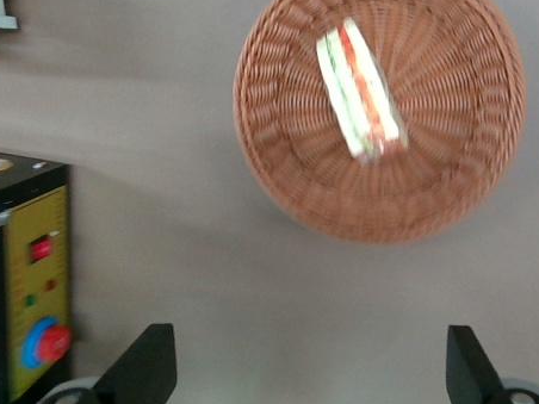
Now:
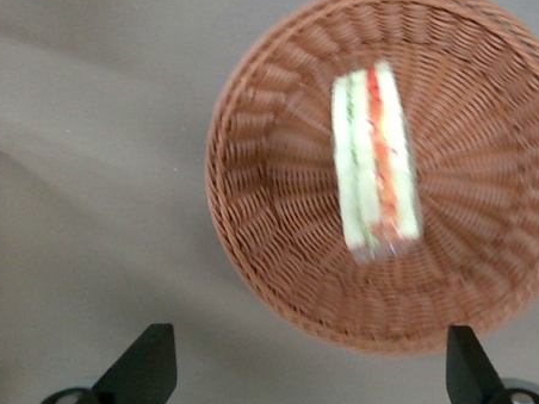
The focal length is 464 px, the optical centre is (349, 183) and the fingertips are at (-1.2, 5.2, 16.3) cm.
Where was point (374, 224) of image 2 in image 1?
[368, 135]
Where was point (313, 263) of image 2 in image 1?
[335, 188]
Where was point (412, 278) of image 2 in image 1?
[413, 181]
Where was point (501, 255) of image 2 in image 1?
[475, 146]
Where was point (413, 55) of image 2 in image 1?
[370, 10]
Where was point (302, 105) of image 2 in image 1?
[295, 69]
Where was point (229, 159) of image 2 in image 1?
[253, 123]
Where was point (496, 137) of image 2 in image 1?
[450, 56]
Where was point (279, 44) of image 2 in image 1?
[268, 26]
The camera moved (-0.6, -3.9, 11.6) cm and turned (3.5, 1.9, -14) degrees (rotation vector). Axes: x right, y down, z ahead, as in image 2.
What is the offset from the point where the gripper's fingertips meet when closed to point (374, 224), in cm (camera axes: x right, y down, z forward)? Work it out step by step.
Same point in image 1: (368, 135)
Lens distortion: small
Corrected for the turn = (368, 135) rotated by (-3.5, -1.9, 14) degrees = (360, 167)
Disparity in y = 167 − 224 = -57 px
Pixels from centre = 167 − 183 = -16 px
Depth = (focal length × move down − pixels from centre × move ahead) / disparity = (464 × (-3.9) − (-16) × 11.6) / (-57) = (-1809.6 − (-185.6)) / (-57) = -1624 / (-57) = 28.5 cm
Right of the camera = (x − centre x) × depth / focal length = (374 − 349) × 28.5 / 464 = 1.5 cm
Down from the camera = (y − centre y) × depth / focal length = (224 − 183) × 28.5 / 464 = 2.5 cm
From the fingertips = (right, down, depth) − fingertips = (1.5, 2.5, 28.5) − (-1.2, 5.2, 16.3) = (2.7, -2.7, 12.2) cm
Is that point where the fingertips would close? no
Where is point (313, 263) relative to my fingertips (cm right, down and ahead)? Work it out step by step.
Same point in image 1: (335, 188)
Lens distortion: small
Corrected for the turn = (335, 188) rotated by (-3.5, -1.9, 14) degrees = (315, 211)
Disparity in y = 211 − 263 = -52 px
Pixels from centre = 211 − 183 = 28 px
Depth = (focal length × move down − pixels from centre × move ahead) / disparity = (464 × (-3.9) − 28 × 11.6) / (-52) = (-1809.6 − 324.8) / (-52) = -2134.4 / (-52) = 41.0 cm
Right of the camera = (x − centre x) × depth / focal length = (313 − 349) × 41.0 / 464 = -3.2 cm
Down from the camera = (y − centre y) × depth / focal length = (263 − 183) × 41.0 / 464 = 7.1 cm
From the fingertips = (right, down, depth) − fingertips = (-3.2, 7.1, 41.0) − (-1.2, 5.2, 16.3) = (-2.0, 1.9, 24.7) cm
Is that point where the fingertips would close? no
